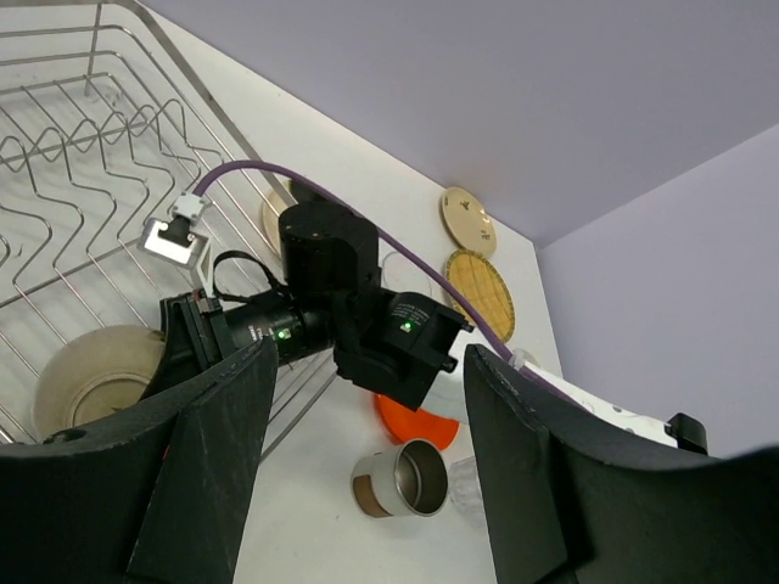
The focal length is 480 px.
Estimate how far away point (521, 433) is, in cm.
8.8
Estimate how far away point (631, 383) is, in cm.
88.3
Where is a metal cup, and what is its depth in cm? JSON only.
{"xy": [396, 481], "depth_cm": 46.8}
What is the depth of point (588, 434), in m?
0.078
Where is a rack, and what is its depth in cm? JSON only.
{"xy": [83, 303], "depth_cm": 41.7}
